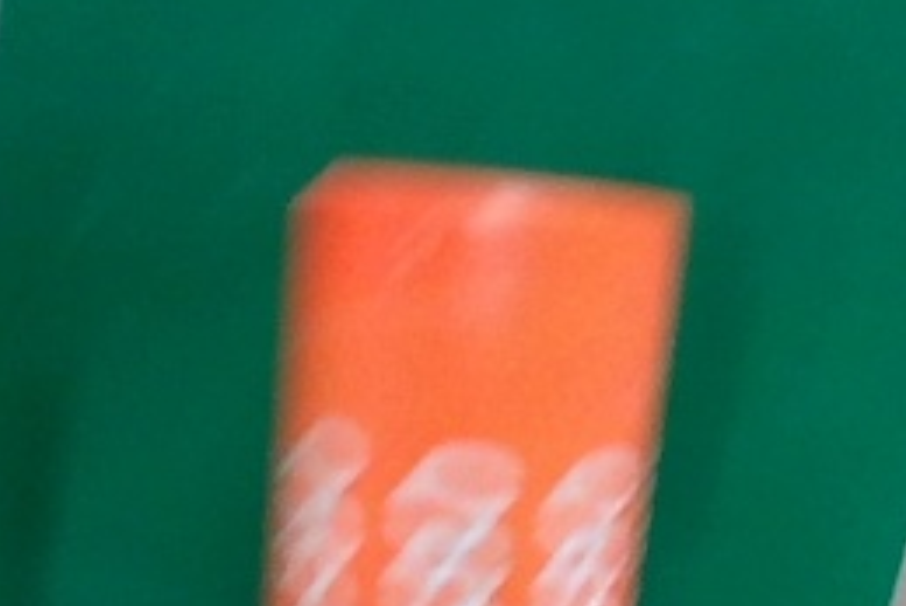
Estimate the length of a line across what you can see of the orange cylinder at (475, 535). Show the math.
Physical size ~ 5.0 cm
Edges: (275, 517), (641, 551)
Size in the image = sqrt((641 - 275)**2 + (551 - 517)**2) = 368 px
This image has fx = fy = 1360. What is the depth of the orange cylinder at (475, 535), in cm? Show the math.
Distance = focal length * physical size / size in the image = 1360 * 5.0 / 368 = 18.5 cm
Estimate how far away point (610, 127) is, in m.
0.188
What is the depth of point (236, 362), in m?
0.186
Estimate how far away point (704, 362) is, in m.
0.198
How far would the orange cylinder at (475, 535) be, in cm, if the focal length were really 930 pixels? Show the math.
Distance = focal length * physical size / size in the image = 930 * 5.0 / 368 = 12.6 cm
